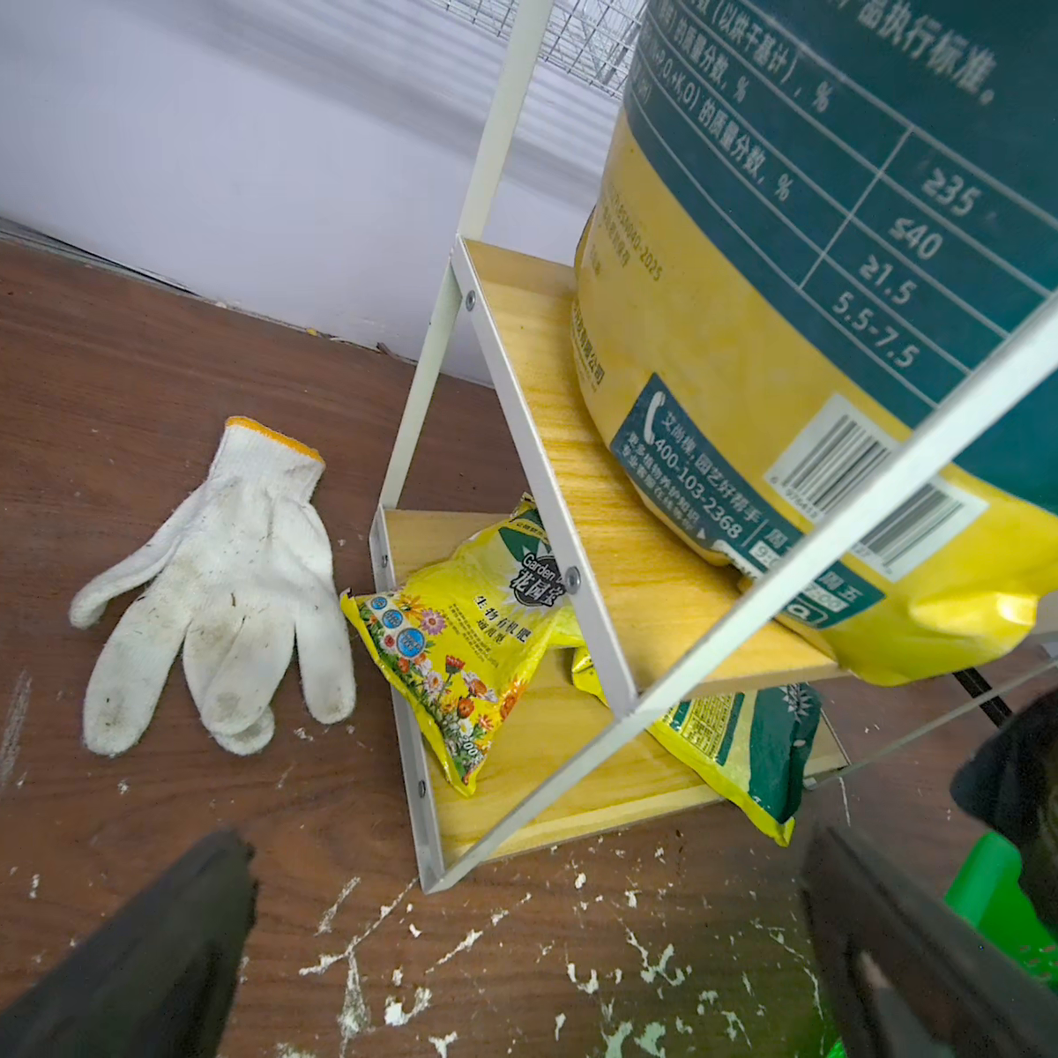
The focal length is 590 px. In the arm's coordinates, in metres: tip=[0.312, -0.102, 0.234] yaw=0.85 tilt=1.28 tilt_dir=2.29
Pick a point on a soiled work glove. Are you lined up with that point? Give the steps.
Soiled work glove: at (225, 586)
Spot straight below the gripper: (304, 1039)
Gap right in the image ~ -0.089 m
Gap up in the image ~ 0.175 m
Image right, in the arm's axes = (cos(yaw), sin(yaw)) = (cos(0.85), sin(0.85)) = (0.660, 0.751)
Image up, in the arm's axes = (-sin(yaw), cos(yaw)) = (-0.751, 0.660)
Move = gap right * image right + gap up * image up = -0.089 * (0.660, 0.751) + 0.175 * (-0.751, 0.660) = (-0.190, 0.049) m
New position = tip + move = (0.312, -0.102) + (-0.190, 0.049) = (0.122, -0.053) m
Distance to move = sqrt((-0.190)**2 + 0.049**2) = 0.196 m
Lined up (within 0.02 m)? 0.196 >= 0.02, so no
